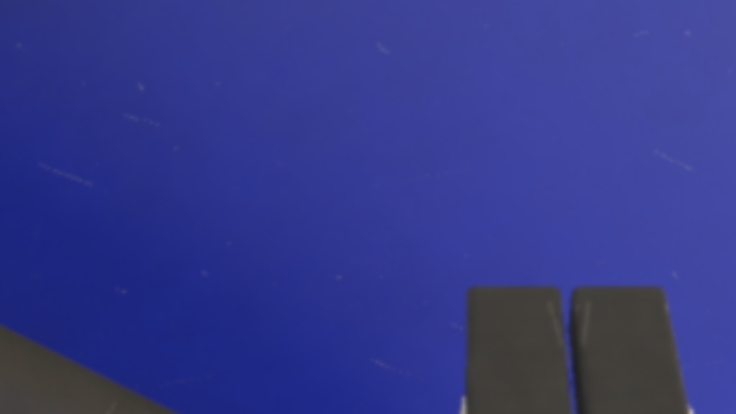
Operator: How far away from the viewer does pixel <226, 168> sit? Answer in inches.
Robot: Depth: 16.6 inches.
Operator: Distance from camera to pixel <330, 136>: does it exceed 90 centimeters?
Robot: nope
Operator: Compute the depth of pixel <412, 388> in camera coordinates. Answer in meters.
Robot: Close to 0.505 meters.
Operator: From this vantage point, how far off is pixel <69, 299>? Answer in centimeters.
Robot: 47.6 centimeters from the camera.
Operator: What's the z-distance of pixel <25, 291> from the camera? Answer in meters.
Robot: Looks like 0.474 meters.
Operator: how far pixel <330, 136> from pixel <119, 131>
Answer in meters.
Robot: Roughly 0.080 meters.
